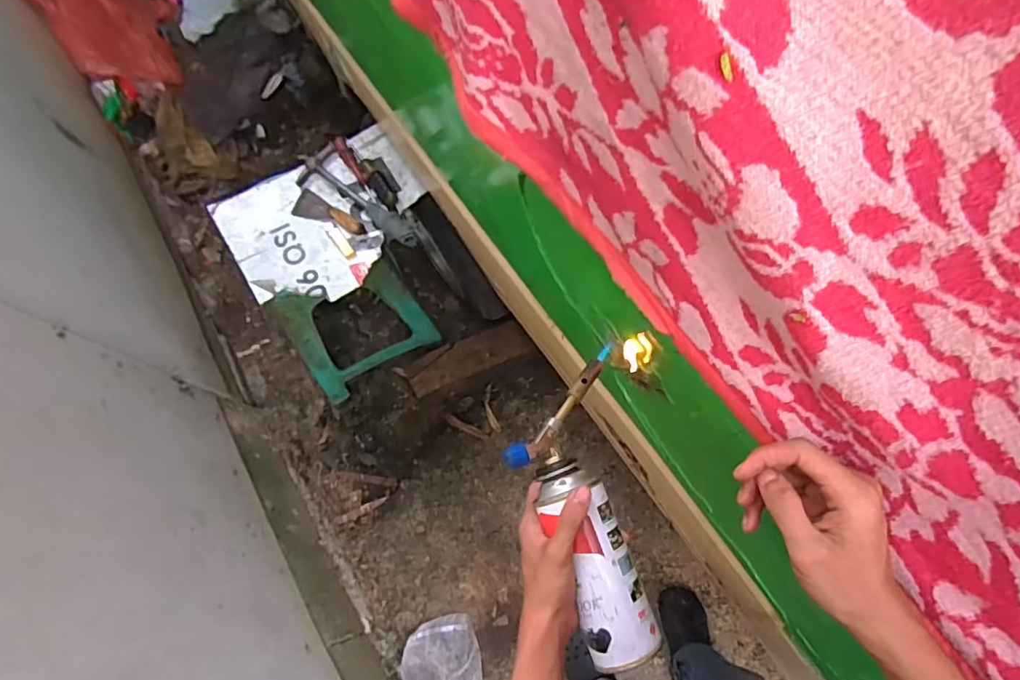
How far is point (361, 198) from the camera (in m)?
1.019
